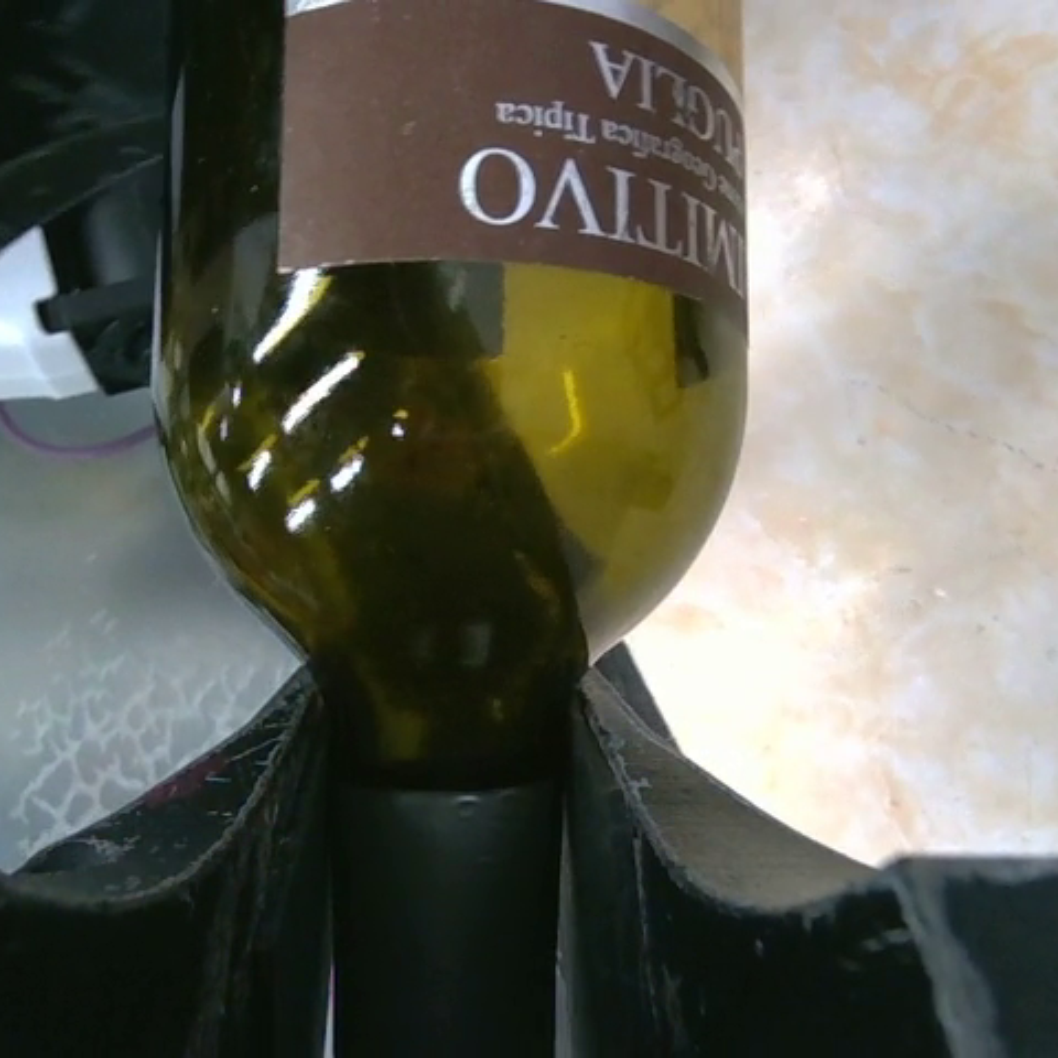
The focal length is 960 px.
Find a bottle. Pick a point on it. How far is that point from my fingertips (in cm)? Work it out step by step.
Where the fingertips would meet: pixel (455, 667), depth ≈ 14.9 cm
Bottle: pixel (450, 369), depth ≈ 9.6 cm
Forward = object depth - fingertip depth = 9.6 - 14.9 = -5.3 cm
Right of the fingertips ≈ 0.1 cm
Down from the fingertips ≈ -3.7 cm
Straight-line distance = sqrt(forward^2 + right^2 + down^2) = sqrt((-5.3)^2 + 0.1^2 + (-3.7)^2) = 6.5 cm
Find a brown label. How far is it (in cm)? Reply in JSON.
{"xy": [516, 126], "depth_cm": 9.4}
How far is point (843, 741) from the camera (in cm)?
34.6
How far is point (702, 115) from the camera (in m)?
0.108
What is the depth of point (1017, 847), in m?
0.315
